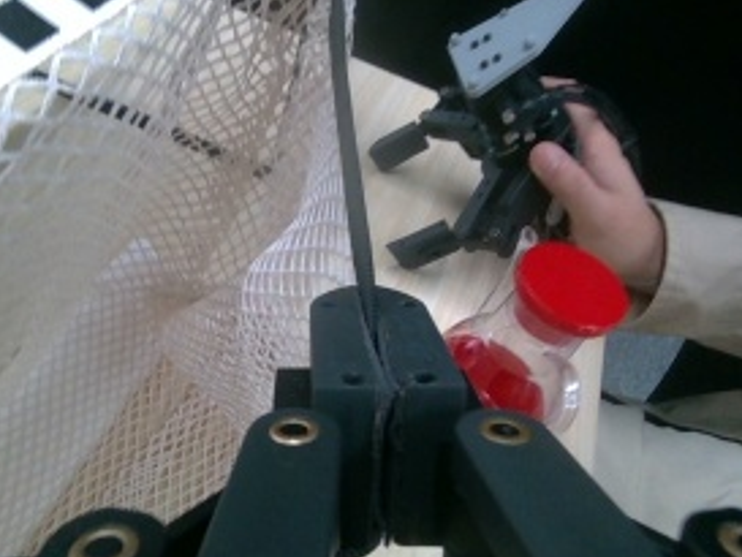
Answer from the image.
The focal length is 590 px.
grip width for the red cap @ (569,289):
4.1 centimetres
